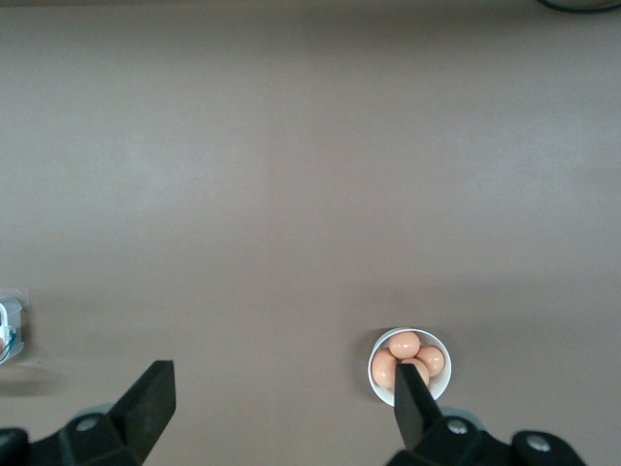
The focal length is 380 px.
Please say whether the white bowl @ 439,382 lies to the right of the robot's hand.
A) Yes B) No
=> A
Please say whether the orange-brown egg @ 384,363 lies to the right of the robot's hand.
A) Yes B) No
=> A
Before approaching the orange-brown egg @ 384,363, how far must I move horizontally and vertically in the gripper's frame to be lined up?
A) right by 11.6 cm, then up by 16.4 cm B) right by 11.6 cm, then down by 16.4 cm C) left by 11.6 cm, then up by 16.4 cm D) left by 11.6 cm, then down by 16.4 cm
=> B
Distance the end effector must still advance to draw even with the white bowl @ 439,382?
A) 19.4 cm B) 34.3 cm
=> B
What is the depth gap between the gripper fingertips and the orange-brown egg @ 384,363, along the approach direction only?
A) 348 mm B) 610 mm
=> A
